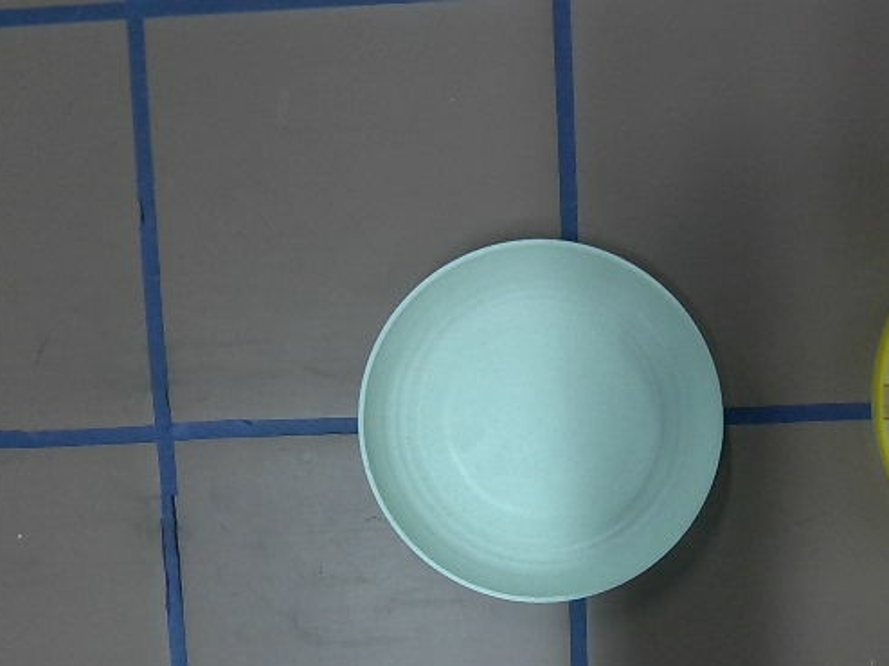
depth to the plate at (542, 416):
480 millimetres.
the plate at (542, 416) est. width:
201 millimetres.
